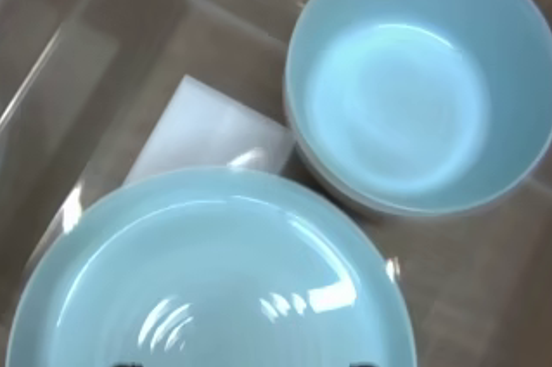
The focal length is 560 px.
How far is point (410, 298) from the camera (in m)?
0.299
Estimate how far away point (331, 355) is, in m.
0.267
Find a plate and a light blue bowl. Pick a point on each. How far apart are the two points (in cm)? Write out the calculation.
Plate: pixel (211, 281), depth ≈ 27.5 cm
Light blue bowl: pixel (426, 75), depth ≈ 27.9 cm
Offset in the image plane ≈ 14.7 cm
Depth offset = 27.9 - 27.5 = 0.4 cm
Straight-line distance = √(offset in the image plane² + depth offset²) = √(14.7² + 0.4²) = 14.7 cm
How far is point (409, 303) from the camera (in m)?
0.298
